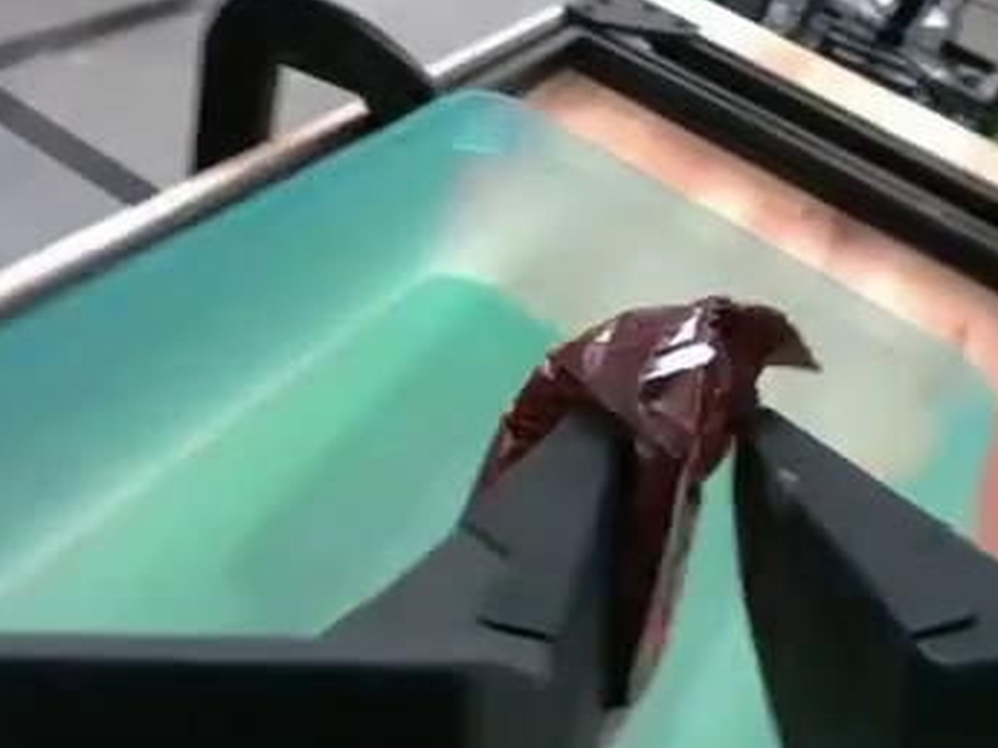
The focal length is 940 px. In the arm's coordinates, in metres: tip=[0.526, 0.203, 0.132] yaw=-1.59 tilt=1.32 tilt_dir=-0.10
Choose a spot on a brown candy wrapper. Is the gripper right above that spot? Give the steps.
Brown candy wrapper: pixel (665, 366)
Going straight down, the gripper lands at: (684, 455)
Error right in the picture ≈ -0.007 m
Error up in the picture ≈ -0.001 m
Picture right, in the arm's axes = (cos(yaw), sin(yaw)) = (cos(-1.59), sin(-1.59)) = (-0.019, -1.000)
Picture up, in the arm's axes = (-sin(yaw), cos(yaw)) = (1.000, -0.019)
Move = error right · picture right + error up · picture up = -0.007 · (-0.019, -1.000) + (-0.001) · (1.000, -0.019) = (-0.001, 0.007) m
Goal = tip + move = (0.526, 0.203) + (-0.001, 0.007) = (0.525, 0.210) m
Length of the move = √((-0.001)² + 0.007²) = 0.007 m
Lined up (within 0.02 m)? 0.007 < 0.02, so yes
